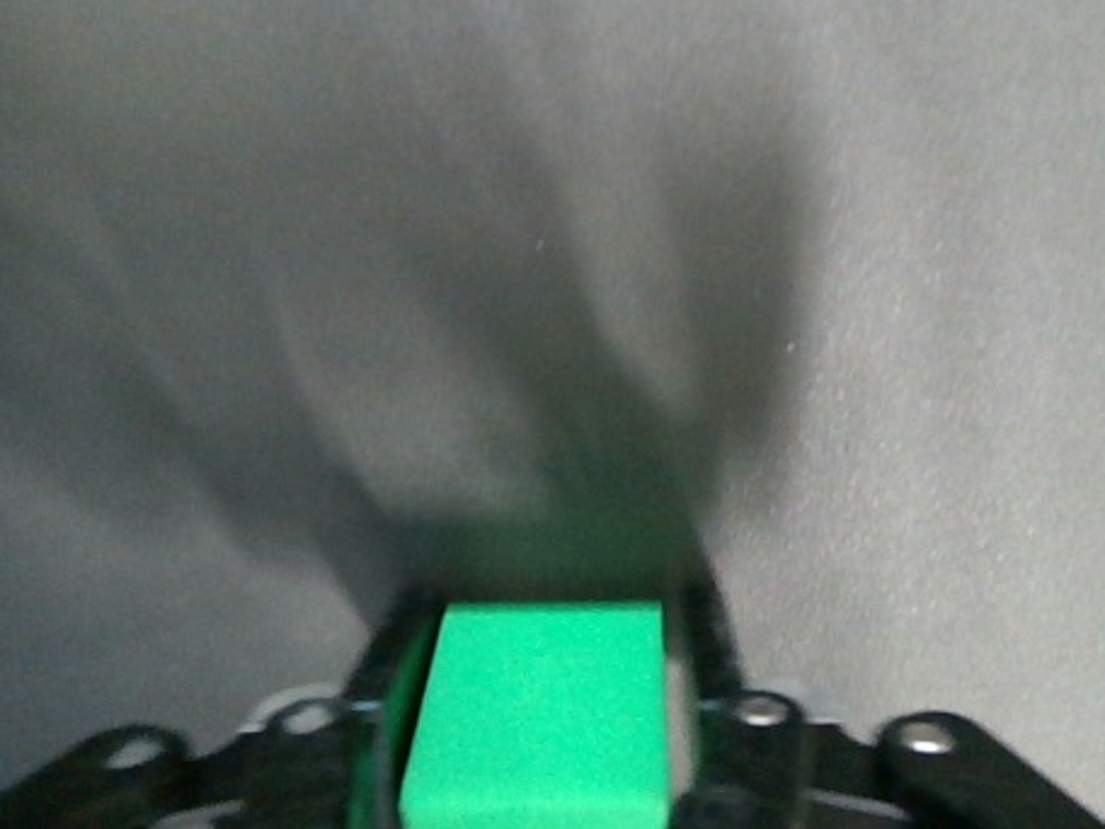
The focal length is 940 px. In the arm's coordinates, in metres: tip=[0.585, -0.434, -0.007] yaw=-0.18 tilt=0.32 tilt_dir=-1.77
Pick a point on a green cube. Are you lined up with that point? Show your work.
Green cube: pixel (534, 786)
Going straight down, the gripper lands at: (561, 680)
Offset right in the picture ~ 0.000 m
Offset up in the picture ~ 0.023 m, after correcting for the viewing angle (in raw pixels, the point is below the landing spot)
Picture right, in the arm's axes = (cos(yaw), sin(yaw)) = (cos(-0.18), sin(-0.18)) = (0.984, -0.179)
Picture up, in the arm's axes = (-sin(yaw), cos(yaw)) = (0.179, 0.984)
Move = offset right * picture right + offset up * picture up = 0.000 * (0.984, -0.179) + 0.023 * (0.179, 0.984) = (0.004, 0.023) m
Target = tip + move = (0.585, -0.434) + (0.004, 0.023) = (0.589, -0.411) m
Distance to move = sqrt(0.004**2 + 0.023**2) = 0.023 m
Lined up (within 0.02 m)? 0.023 >= 0.02, so no
